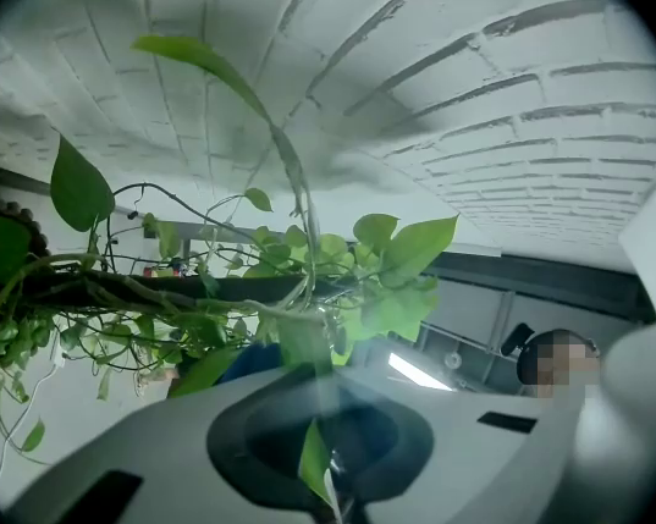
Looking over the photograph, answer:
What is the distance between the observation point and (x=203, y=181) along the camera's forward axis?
0.554 metres

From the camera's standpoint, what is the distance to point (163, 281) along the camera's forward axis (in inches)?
12.86

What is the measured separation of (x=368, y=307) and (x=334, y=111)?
37.6 centimetres

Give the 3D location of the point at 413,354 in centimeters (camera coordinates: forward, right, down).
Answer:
(253.9, 134.0, 141.7)

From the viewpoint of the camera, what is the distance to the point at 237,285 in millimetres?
426

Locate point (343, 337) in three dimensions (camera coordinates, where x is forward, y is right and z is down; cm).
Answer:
(59.6, 5.6, 25.7)

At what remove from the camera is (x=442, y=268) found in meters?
2.386

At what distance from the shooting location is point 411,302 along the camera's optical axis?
343 millimetres

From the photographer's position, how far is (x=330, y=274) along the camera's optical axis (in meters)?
0.594

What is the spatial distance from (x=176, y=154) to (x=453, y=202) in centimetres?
82.8

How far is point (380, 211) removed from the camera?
82.6 centimetres

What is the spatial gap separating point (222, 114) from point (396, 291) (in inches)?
18.41

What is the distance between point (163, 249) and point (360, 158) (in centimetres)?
60.3

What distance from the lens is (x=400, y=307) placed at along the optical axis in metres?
0.356

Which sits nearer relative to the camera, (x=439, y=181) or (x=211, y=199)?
(x=439, y=181)

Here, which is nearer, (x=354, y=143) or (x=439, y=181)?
(x=354, y=143)

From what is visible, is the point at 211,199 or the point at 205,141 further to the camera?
the point at 211,199

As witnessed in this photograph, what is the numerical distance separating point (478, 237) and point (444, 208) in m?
0.705

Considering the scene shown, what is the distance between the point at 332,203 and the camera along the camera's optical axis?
30.22 inches

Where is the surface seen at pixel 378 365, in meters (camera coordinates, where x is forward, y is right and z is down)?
(3.044, 0.938, 1.886)

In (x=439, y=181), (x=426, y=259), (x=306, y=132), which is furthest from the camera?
(x=439, y=181)

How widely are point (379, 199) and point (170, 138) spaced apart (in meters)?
0.650

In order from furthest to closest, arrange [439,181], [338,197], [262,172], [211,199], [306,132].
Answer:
[211,199] > [338,197] > [262,172] > [439,181] > [306,132]
